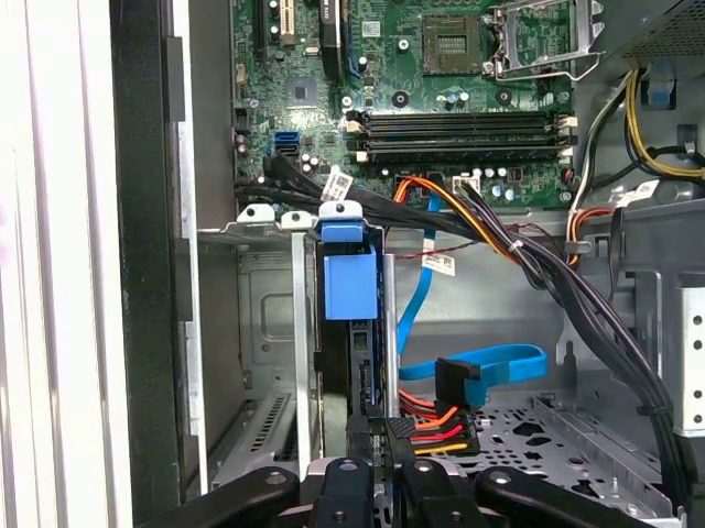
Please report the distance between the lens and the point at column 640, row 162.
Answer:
11.4 in
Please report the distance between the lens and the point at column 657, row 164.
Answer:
11.1 in
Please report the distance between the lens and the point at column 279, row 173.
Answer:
10.5 in
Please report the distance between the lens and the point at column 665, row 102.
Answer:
12.8 in
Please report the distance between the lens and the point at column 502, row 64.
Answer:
12.3 in
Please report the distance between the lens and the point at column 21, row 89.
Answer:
13.2 in
